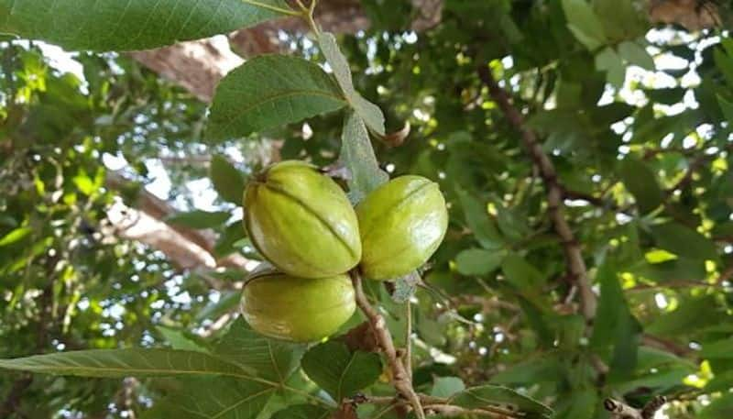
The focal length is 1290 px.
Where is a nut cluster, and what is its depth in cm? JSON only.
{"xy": [331, 246], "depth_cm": 40.1}
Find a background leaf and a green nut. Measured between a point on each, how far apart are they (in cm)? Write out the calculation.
Background leaf: pixel (270, 95), depth ≈ 44.5 cm
Green nut: pixel (301, 221), depth ≈ 40.3 cm
Gap across the image ≈ 4.5 cm
Depth gap = 44.5 − 40.3 = 4.2 cm
Straight-line distance = √(gap across the image² + depth gap²) = √(4.5² + 4.2²) = 6.2 cm
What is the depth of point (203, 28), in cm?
42.0
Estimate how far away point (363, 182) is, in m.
0.452
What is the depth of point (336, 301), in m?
0.413
